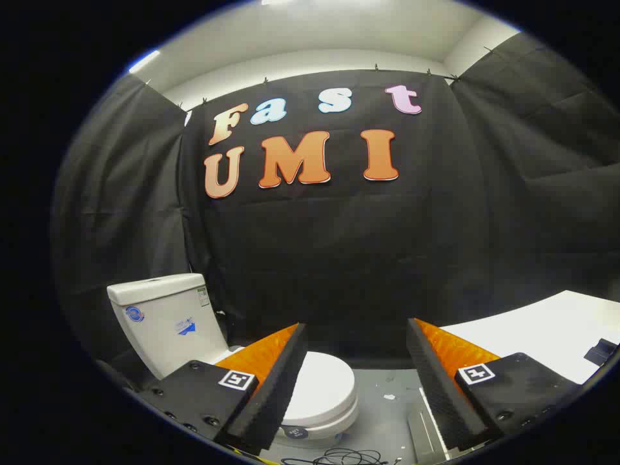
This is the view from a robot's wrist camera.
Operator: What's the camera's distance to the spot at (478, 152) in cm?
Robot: About 80.2 centimeters.
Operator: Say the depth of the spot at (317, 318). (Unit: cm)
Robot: About 107.6 centimeters.
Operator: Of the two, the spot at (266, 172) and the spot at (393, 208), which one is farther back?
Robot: The spot at (266, 172).
